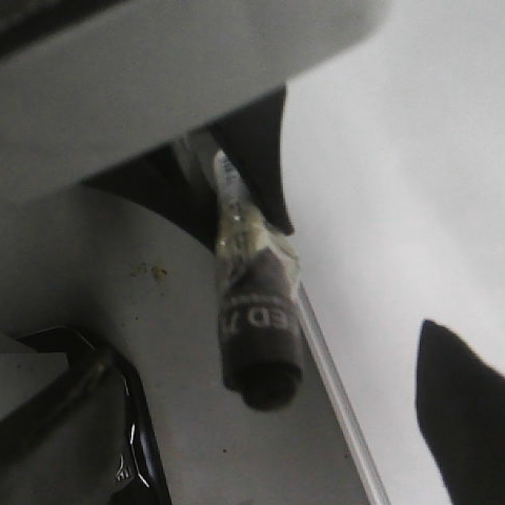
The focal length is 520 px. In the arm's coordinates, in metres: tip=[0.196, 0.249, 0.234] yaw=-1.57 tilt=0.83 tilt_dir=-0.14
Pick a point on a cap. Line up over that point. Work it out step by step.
Cap: at (270, 389)
Going straight down, the gripper lands at: (274, 384)
Error right in the picture ≈ 0.000 m
Error up in the picture ≈ -0.001 m
Picture right, in the arm's axes = (cos(yaw), sin(yaw)) = (cos(-1.57), sin(-1.57)) = (0.001, -1.000)
Picture up, in the arm's axes = (-sin(yaw), cos(yaw)) = (1.000, 0.001)
Move = error right * picture right + error up * picture up = 0.000 * (0.001, -1.000) + (-0.001) * (1.000, 0.001) = (-0.001, 0.000) m
New position = tip + move = (0.196, 0.249) + (-0.001, 0.000) = (0.195, 0.249) m
Length of the move = sqrt((-0.001)^2 + 0.000^2) = 0.001 m
Lined up already (within 0.02 m)? 0.001 < 0.02, so yes
